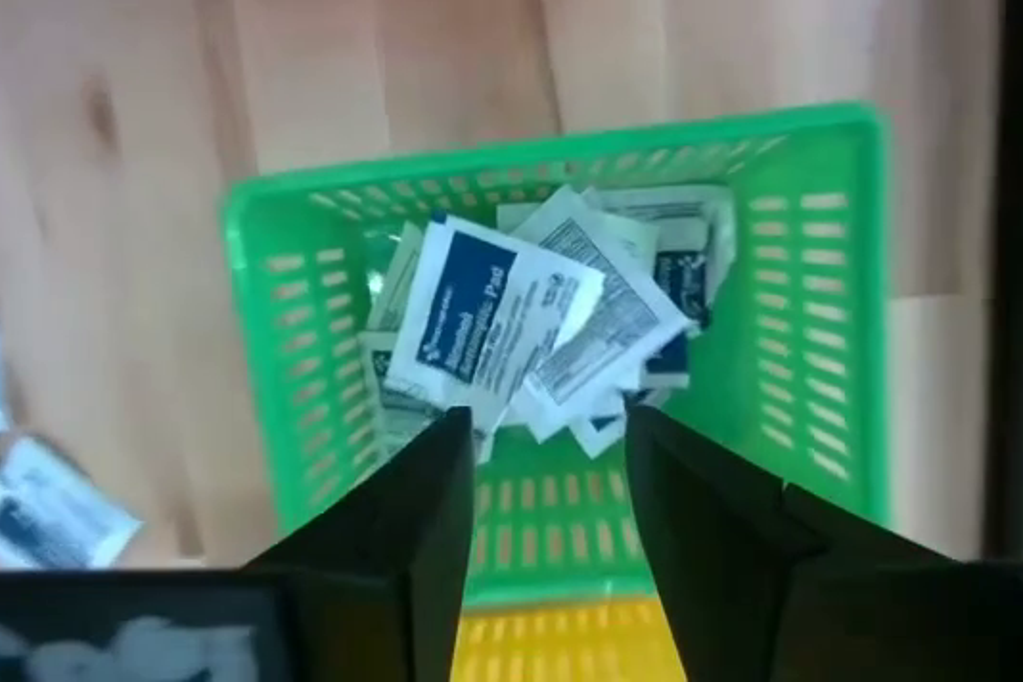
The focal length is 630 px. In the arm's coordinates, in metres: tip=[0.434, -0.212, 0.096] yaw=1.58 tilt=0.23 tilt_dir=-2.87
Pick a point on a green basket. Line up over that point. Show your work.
Green basket: pixel (786, 395)
Spot straight below the gripper: (555, 376)
Offset right in the picture: about 0.069 m
Offset up in the picture: about -0.010 m
Picture right, in the arm's axes = (cos(yaw), sin(yaw)) = (cos(1.58), sin(1.58)) = (-0.009, 1.000)
Picture up, in the arm's axes = (-sin(yaw), cos(yaw)) = (-1.000, -0.009)
Move = offset right * picture right + offset up * picture up = 0.069 * (-0.009, 1.000) + (-0.010) * (-1.000, -0.009) = (0.009, 0.069) m
Target = tip + move = (0.434, -0.212) + (0.009, 0.069) = (0.443, -0.143) m
Length of the move = sqrt(0.009^2 + 0.069^2) = 0.070 m
Lined up before the move (within 0.02 m)? 0.070 >= 0.02, so no
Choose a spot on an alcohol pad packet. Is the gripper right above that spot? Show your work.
Alcohol pad packet: pixel (500, 290)
Spot straight below the gripper: (555, 376)
Offset right in the picture: about -0.015 m
Offset up in the picture: about 0.023 m
Picture right, in the arm's axes = (cos(yaw), sin(yaw)) = (cos(1.58), sin(1.58)) = (-0.009, 1.000)
Picture up, in the arm's axes = (-sin(yaw), cos(yaw)) = (-1.000, -0.009)
Move = offset right * picture right + offset up * picture up = -0.015 * (-0.009, 1.000) + 0.023 * (-1.000, -0.009) = (-0.023, -0.015) m
Target = tip + move = (0.434, -0.212) + (-0.023, -0.015) = (0.411, -0.227) m
Length of the move = sqrt((-0.023)^2 + (-0.015)^2) = 0.027 m
Lined up (within 0.02 m)? 0.027 >= 0.02, so no
